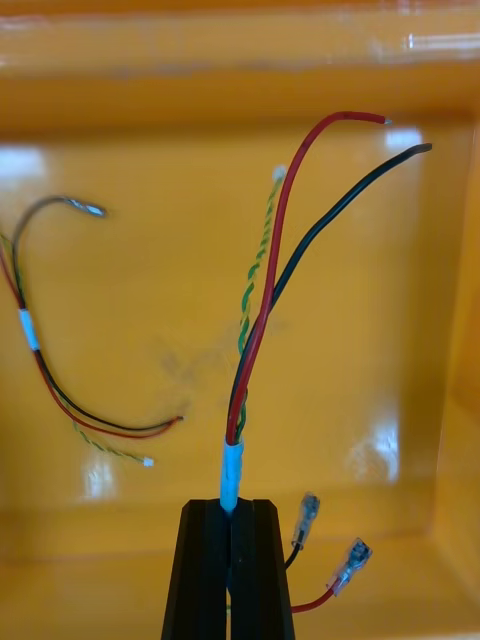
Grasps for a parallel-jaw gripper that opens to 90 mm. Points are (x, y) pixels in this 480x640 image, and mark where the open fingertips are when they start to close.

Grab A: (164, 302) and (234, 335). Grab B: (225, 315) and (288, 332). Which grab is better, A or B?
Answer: B

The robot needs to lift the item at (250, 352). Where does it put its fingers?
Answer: [[232, 309], [282, 331]]

